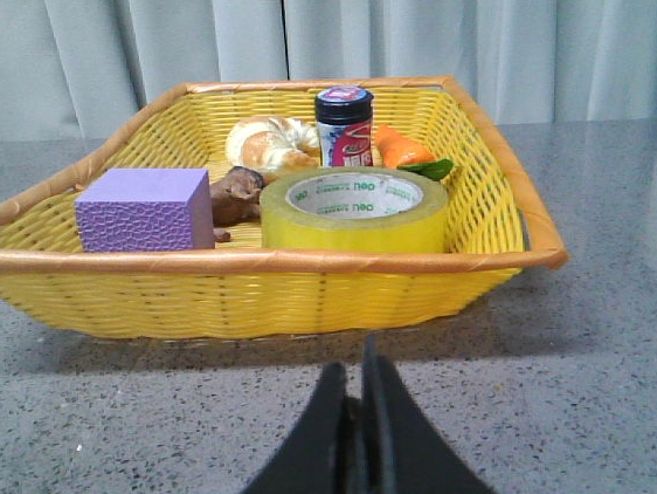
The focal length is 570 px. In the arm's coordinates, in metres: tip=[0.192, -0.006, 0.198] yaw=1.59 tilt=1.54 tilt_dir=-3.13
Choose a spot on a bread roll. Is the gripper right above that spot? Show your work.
Bread roll: at (270, 143)
Where the gripper would land: below the picture
Error right in the picture ≈ -0.073 m
Error up in the picture ≈ 0.396 m
Picture right, in the arm's axes = (cos(yaw), sin(yaw)) = (cos(1.59), sin(1.59)) = (-0.019, 1.000)
Picture up, in the arm's axes = (-sin(yaw), cos(yaw)) = (-1.000, -0.019)
Move = error right × picture right + error up × picture up = -0.073 × (-0.019, 1.000) + 0.396 × (-1.000, -0.019) = (-0.395, -0.081) m
Target = tip + move = (0.192, -0.006) + (-0.395, -0.081) = (-0.203, -0.087) m
Distance to move = √((-0.395)² + (-0.081)²) = 0.403 m
Lined up (within 0.02 m)? 0.403 ≥ 0.02, so no
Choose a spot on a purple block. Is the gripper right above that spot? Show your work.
Purple block: at (144, 210)
Where the gripper would land: below the picture
Error right in the picture ≈ -0.115 m
Error up in the picture ≈ 0.200 m
Picture right, in the arm's axes = (cos(yaw), sin(yaw)) = (cos(1.59), sin(1.59)) = (-0.019, 1.000)
Picture up, in the arm's axes = (-sin(yaw), cos(yaw)) = (-1.000, -0.019)
Move = error right × picture right + error up × picture up = -0.115 × (-0.019, 1.000) + 0.200 × (-1.000, -0.019) = (-0.198, -0.119) m
Target = tip + move = (0.192, -0.006) + (-0.198, -0.119) = (-0.006, -0.125) m
Distance to move = √((-0.198)² + (-0.119)²) = 0.231 m
Lined up (within 0.02 m)? 0.231 ≥ 0.02, so no
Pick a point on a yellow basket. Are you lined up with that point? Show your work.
Yellow basket: at (270, 289)
Where the gripper would land: below the picture
Error right in the picture ≈ -0.044 m
Error up in the picture ≈ 0.146 m
Picture right, in the arm's axes = (cos(yaw), sin(yaw)) = (cos(1.59), sin(1.59)) = (-0.019, 1.000)
Picture up, in the arm's axes = (-sin(yaw), cos(yaw)) = (-1.000, -0.019)
Move = error right × picture right + error up × picture up = -0.044 × (-0.019, 1.000) + 0.146 × (-1.000, -0.019) = (-0.145, -0.047) m
Target = tip + move = (0.192, -0.006) + (-0.145, -0.047) = (0.047, -0.053) m
Distance to move = √((-0.145)² + (-0.047)²) = 0.152 m
Lined up (within 0.02 m)? 0.152 ≥ 0.02, so no
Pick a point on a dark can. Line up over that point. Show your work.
Dark can: at (344, 125)
Where the gripper would land: below the picture
Error right in the picture ≈ -0.008 m
Error up in the picture ≈ 0.371 m
Picture right, in the arm's axes = (cos(yaw), sin(yaw)) = (cos(1.59), sin(1.59)) = (-0.019, 1.000)
Picture up, in the arm's axes = (-sin(yaw), cos(yaw)) = (-1.000, -0.019)
Move = error right × picture right + error up × picture up = -0.008 × (-0.019, 1.000) + 0.371 × (-1.000, -0.019) = (-0.371, -0.015) m
Target = tip + move = (0.192, -0.006) + (-0.371, -0.015) = (-0.179, -0.021) m
Distance to move = √((-0.371)² + (-0.015)²) = 0.371 m
Lined up before the move (within 0.02 m)? 0.371 ≥ 0.02, so no
